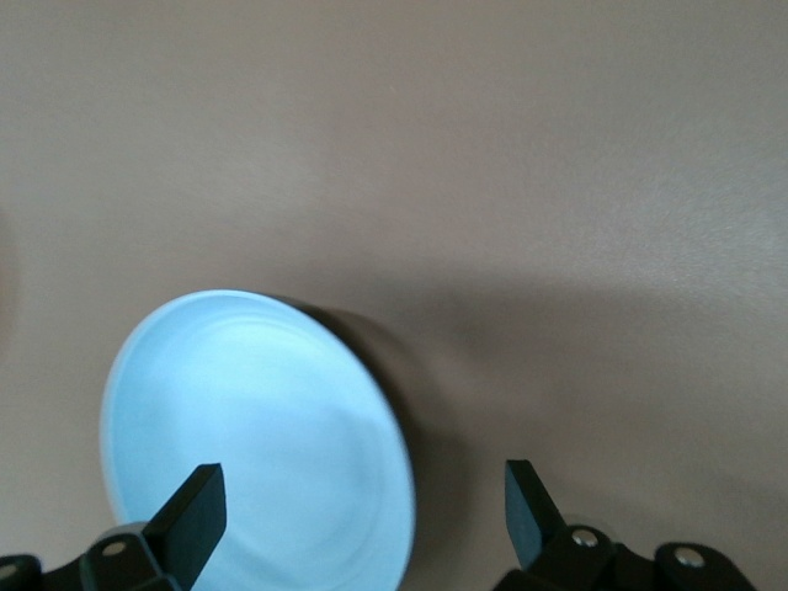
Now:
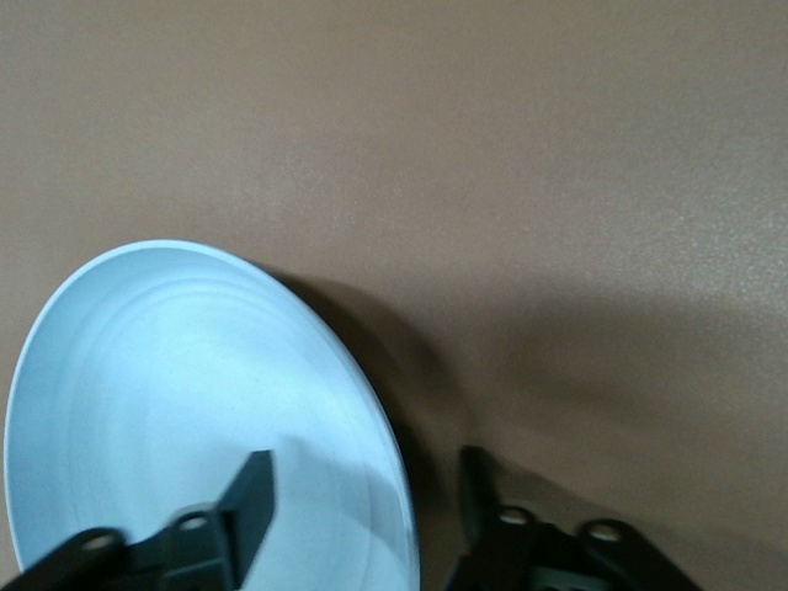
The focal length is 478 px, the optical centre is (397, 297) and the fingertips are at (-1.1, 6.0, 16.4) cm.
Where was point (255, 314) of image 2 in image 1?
[291, 336]
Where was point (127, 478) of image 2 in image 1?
[195, 456]
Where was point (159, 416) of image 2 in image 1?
[219, 411]
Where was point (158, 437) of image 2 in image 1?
[218, 426]
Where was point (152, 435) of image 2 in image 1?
[213, 424]
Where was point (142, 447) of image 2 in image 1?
[206, 433]
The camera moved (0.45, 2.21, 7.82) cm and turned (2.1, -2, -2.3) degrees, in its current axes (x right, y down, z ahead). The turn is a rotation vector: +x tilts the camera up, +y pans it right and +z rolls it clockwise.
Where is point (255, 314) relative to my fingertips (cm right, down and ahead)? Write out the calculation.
Same point in image 1: (291, 336)
Lens distortion: small
Corrected for the turn = (291, 336) rotated by (-2.1, 2, 2.3) degrees = (306, 349)
Parallax in x = 306 - 255 = 51 px
Pixels from centre = 306 - 397 = -91 px
Depth = (focal length * move right - pixels from centre * move ahead) / parallax = (478 * 0.45 - (-91) * 7.82) / 51 = (215.1 - (-711.62)) / 51 = 926.72 / 51 = 18.2 cm
Right of the camera = (x - centre x) * depth / focal length = (255 - 397) * 18.2 / 478 = -5.4 cm
Down from the camera = (y - centre y) * depth / focal length = (314 - 297) * 18.2 / 478 = 0.6 cm
From the fingertips = (right, down, depth) - fingertips = (-5.4, 0.6, 18.2) - (-1.1, 6.0, 16.4) = (-4.3, -5.4, 1.8) cm
Between the fingers? no
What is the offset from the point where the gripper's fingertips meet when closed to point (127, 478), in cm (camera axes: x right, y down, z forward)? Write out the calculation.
Same point in image 1: (195, 456)
Lens distortion: small
Corrected for the turn = (195, 456) rotated by (-2.1, 2, 2.3) degrees = (205, 465)
Parallax in x = 205 - 127 = 78 px
Pixels from centre = 205 - 397 = -192 px
Depth = (focal length * move right - pixels from centre * move ahead) / parallax = (478 * 0.45 - (-192) * 7.82) / 78 = (215.1 - (-1501.44)) / 78 = 1716.54 / 78 = 22.0 cm
Right of the camera ≈ -12.5 cm
Down from the camera ≈ 8.5 cm
From the fingertips = (right, down, depth) - fingertips = (-12.5, 8.5, 22.0) - (-1.1, 6.0, 16.4) = (-11.4, 2.5, 5.6) cm
Between the fingers? no
